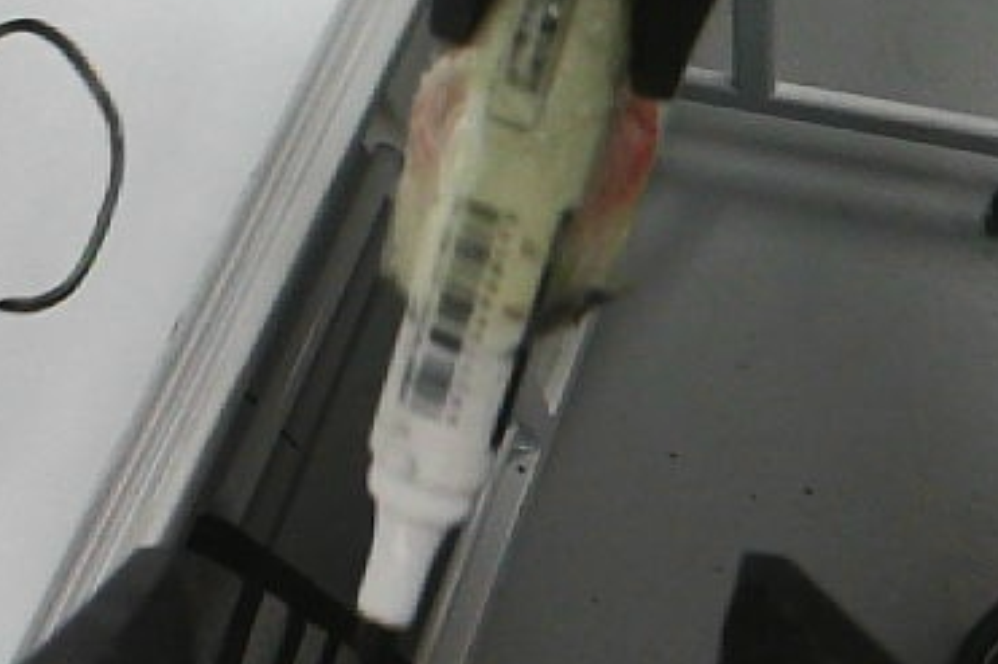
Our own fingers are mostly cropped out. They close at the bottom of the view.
The arm brings its fingertips to the barcode-like label at [469, 254] by translating the gripper 0.1 in right, 0.9 in up and 1.4 in forward.
The Euclidean distance from the gripper fingertips to the marker is 2.0 in.
